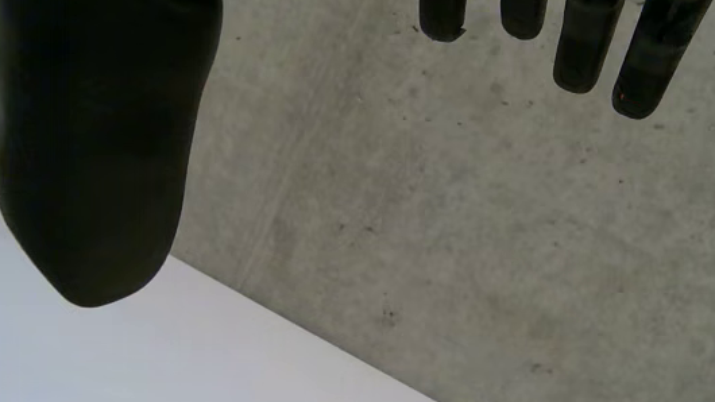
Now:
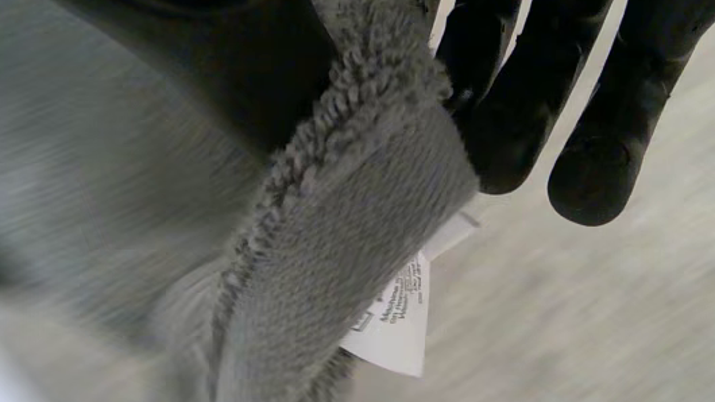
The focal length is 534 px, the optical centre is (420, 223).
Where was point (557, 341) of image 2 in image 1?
[497, 76]
